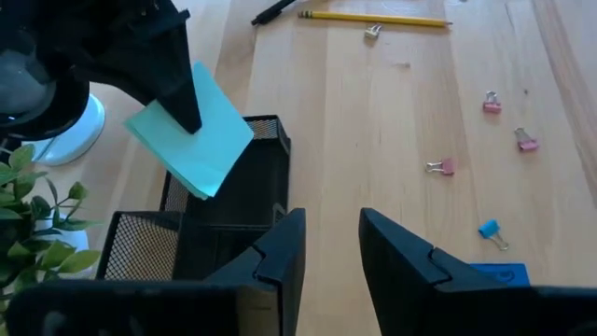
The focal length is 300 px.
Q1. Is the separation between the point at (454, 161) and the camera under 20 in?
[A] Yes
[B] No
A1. A

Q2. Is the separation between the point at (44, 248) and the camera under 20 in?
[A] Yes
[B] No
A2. A

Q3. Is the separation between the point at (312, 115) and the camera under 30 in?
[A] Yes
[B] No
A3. A

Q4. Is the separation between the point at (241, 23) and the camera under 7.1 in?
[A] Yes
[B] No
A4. B

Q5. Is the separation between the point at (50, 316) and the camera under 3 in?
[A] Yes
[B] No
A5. A

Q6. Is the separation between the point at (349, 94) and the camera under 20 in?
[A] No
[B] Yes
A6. B

